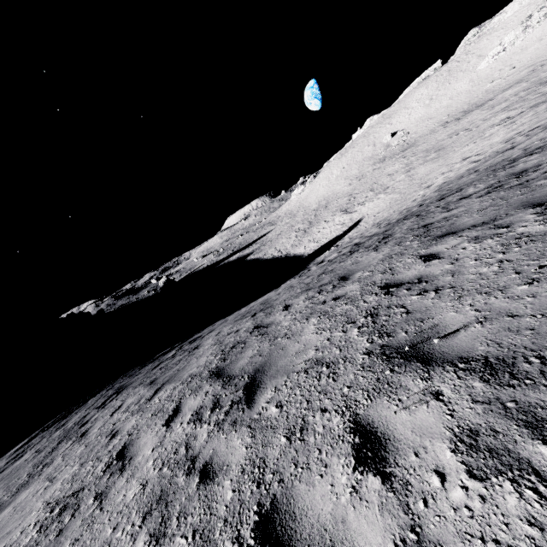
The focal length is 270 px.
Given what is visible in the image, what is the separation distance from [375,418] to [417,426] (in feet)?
1.31

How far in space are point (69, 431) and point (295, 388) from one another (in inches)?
374

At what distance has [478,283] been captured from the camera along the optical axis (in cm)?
367

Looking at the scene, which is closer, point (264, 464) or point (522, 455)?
point (522, 455)

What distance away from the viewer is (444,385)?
2484 millimetres

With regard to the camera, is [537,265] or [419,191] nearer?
[537,265]

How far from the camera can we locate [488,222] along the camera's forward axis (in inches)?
207

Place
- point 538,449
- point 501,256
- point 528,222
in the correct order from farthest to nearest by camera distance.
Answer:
point 528,222
point 501,256
point 538,449

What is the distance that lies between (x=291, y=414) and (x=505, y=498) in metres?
2.10

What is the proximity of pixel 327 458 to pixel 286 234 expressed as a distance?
56.2 m

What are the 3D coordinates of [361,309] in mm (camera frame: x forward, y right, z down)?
(4891, 1567, 650)

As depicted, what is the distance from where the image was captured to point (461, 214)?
704 centimetres

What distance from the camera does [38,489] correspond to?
19.1 feet

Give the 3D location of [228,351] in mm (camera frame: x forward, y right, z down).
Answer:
(7109, -1166, 2033)

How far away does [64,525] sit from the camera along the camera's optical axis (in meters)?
3.95

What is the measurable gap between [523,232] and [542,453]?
3748 millimetres

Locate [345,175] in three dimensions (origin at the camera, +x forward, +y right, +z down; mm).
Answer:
(66812, 17643, -23906)

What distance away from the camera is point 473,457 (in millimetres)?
1885

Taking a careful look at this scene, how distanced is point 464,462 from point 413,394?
727 mm

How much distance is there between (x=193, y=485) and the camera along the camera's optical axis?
317 cm

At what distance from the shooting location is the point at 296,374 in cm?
406

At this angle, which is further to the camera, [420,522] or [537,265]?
[537,265]

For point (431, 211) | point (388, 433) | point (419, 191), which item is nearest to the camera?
point (388, 433)
